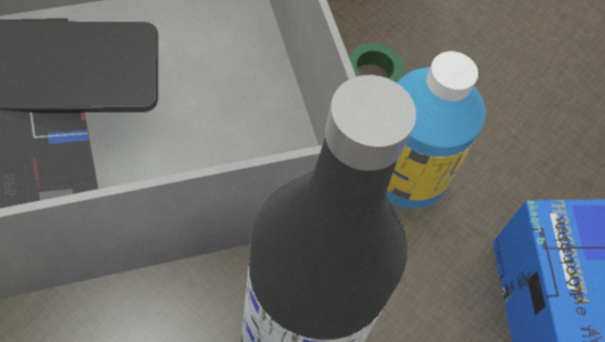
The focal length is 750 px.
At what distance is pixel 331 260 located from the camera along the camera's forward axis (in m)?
0.325

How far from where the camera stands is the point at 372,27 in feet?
2.220

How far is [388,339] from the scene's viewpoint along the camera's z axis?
538mm

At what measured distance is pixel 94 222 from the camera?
1.518 feet

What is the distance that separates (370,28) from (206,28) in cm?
14.5

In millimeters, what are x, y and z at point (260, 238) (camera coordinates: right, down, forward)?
(-20, 32, 353)

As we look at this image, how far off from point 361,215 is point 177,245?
0.826ft

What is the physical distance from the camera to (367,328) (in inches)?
15.49

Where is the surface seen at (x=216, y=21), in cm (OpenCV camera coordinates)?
(-7.5, -13.1, 65.9)

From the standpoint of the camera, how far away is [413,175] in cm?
54.7

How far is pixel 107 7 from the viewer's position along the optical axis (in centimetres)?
65.5

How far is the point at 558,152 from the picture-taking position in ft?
2.070
